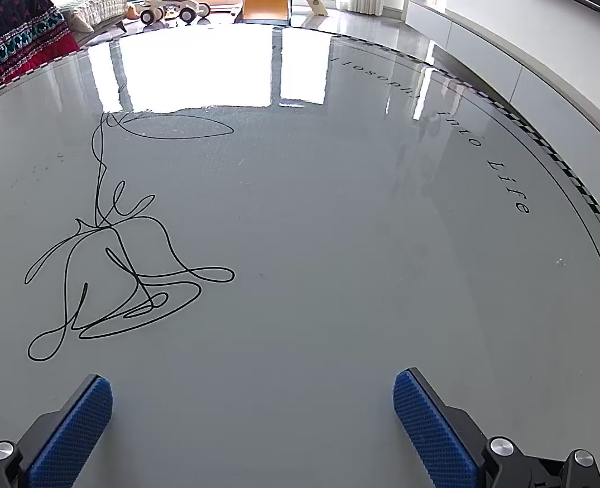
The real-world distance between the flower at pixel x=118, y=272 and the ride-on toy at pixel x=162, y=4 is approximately 290.7 centimeters.
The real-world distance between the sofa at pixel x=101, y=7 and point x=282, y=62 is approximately 213.3 centimeters.
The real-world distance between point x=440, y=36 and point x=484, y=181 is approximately 189.9 centimeters.
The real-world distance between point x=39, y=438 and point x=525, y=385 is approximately 15.9 centimeters.
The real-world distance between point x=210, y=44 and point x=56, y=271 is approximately 32.9 centimeters.
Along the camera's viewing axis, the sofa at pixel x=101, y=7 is 149.2 centimeters out.
